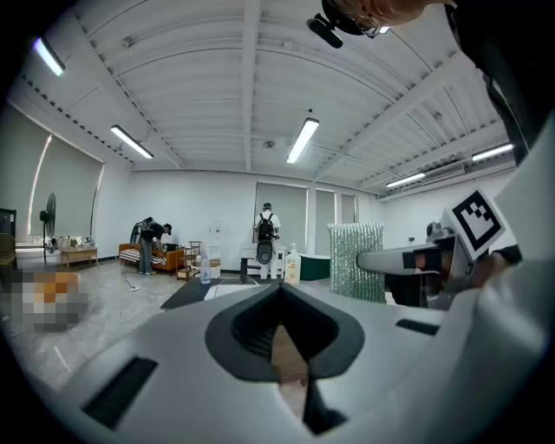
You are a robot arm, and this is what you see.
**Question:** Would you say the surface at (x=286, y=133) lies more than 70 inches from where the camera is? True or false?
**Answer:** true

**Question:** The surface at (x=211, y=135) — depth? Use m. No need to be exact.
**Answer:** 2.06 meters

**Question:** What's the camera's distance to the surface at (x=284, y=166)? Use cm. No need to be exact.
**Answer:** 336 centimeters

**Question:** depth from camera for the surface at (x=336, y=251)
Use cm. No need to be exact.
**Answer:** 18 centimeters

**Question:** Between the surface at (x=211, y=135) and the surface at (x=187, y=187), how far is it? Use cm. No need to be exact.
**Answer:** 170 centimeters

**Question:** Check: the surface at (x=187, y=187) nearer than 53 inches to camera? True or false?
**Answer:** false

